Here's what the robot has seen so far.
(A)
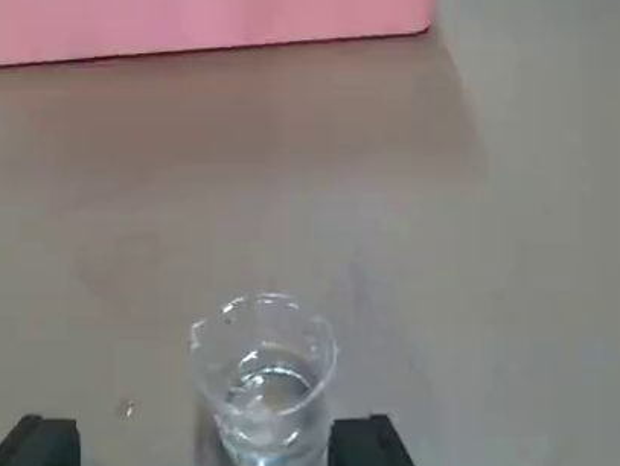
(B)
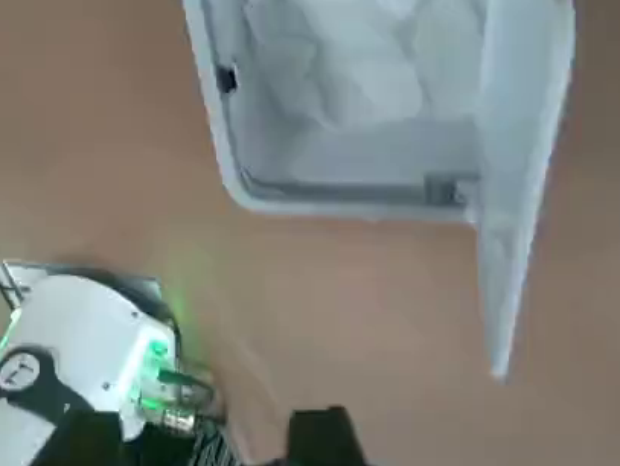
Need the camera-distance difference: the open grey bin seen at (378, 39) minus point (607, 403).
-203 mm
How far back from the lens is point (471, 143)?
337 mm
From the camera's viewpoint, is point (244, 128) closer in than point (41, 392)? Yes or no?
Yes
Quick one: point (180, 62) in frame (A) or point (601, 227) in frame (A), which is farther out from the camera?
Point (180, 62) in frame (A)
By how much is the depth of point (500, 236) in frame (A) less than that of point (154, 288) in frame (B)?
317 mm
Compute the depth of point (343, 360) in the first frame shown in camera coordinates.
207 mm
